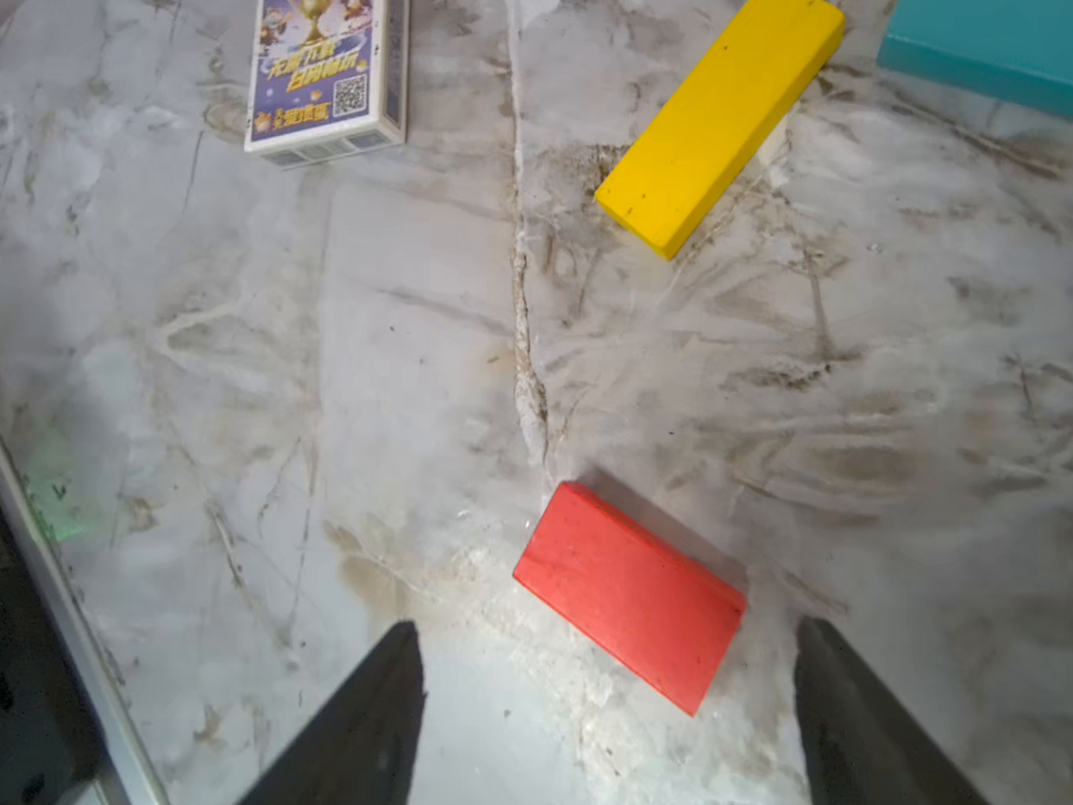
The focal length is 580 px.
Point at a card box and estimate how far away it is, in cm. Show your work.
Location: (329, 34)
Opposite edges: (254, 36), (408, 42)
Size in the image = sqrt((408 - 254)**2 + (42 - 36)**2) = 154 px
Physical size ~ 6.5 cm
Depth = focal length * physical size / size in the image = 580 * 6.5 / 154 = 24.5 cm
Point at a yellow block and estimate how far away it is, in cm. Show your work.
Location: (720, 117)
Opposite edges: (684, 81), (762, 142)
Size in the image = sqrt((762 - 684)**2 + (142 - 81)**2) = 99 px
Physical size ~ 3.1 cm
Depth = focal length * physical size / size in the image = 580 * 3.1 / 99 = 18.2 cm
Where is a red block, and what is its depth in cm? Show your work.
Location: (630, 595)
Opposite edges: (536, 529), (721, 658)
Size in the image = sqrt((721 - 536)**2 + (658 - 529)**2) = 226 px
Physical size ~ 5.9 cm
Depth = focal length * physical size / size in the image = 580 * 5.9 / 226 = 15.1 cm
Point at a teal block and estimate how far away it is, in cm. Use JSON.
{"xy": [1004, 34], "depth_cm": 16.7}
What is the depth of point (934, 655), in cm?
15.2
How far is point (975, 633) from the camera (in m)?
0.15
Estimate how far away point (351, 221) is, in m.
0.23
